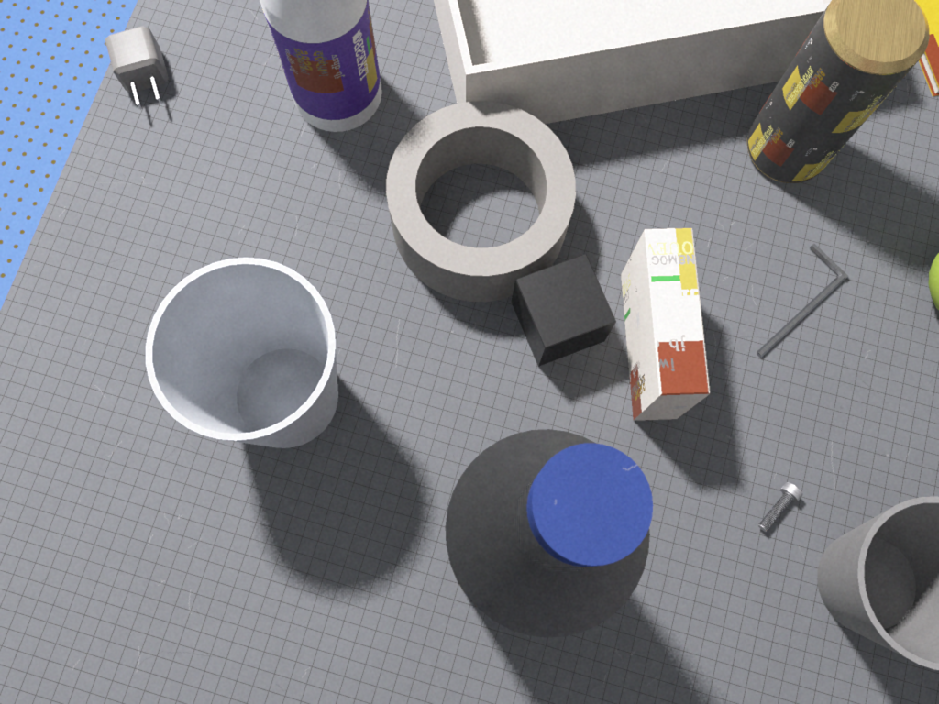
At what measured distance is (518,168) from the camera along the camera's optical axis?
560 mm

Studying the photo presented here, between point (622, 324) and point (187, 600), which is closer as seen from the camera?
point (187, 600)

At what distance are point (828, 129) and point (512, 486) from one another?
32.5 centimetres

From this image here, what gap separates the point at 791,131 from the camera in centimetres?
51.9

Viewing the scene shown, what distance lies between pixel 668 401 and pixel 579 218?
144 mm

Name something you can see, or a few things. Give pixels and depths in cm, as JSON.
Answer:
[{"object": "plug", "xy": [137, 60], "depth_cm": 55.7}, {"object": "cup", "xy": [245, 354], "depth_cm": 52.1}]

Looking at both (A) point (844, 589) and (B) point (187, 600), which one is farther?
(B) point (187, 600)

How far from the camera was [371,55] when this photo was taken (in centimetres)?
53.0

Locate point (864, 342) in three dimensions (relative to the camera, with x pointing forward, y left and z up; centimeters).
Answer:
(54.7, -24.0, 0.6)

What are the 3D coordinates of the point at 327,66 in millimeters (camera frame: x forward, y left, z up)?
(506, 80, 161)

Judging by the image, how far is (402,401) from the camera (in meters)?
0.53

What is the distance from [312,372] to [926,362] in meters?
0.37

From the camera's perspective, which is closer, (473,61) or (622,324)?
(622,324)

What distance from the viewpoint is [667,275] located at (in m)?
0.48

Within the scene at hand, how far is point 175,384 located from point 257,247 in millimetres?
142

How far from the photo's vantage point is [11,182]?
1.44 meters

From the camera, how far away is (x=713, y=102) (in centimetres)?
58.7

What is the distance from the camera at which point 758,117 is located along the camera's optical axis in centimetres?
55.5
